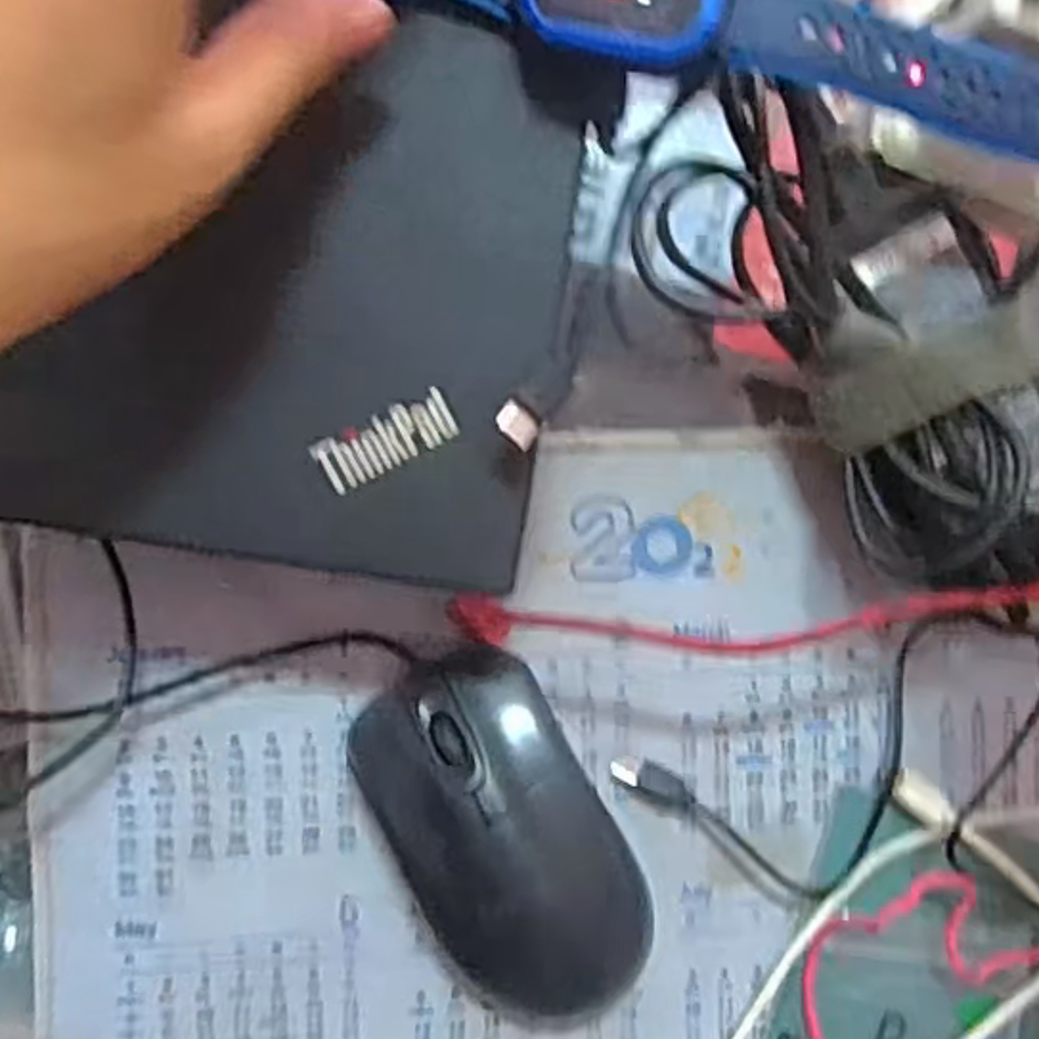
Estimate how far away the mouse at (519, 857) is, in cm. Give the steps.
Opposite edges: (403, 666), (599, 1012)
Physical span: about 11.1 cm
Span in the image = sqrt((599 - 403)^2 + (1012 - 666)^2) = 398 px
Focal length: about 1100 px
Distance from the camera = focal length * physical span / span in the image = 1100 * 11.1 / 398 = 30.7 cm
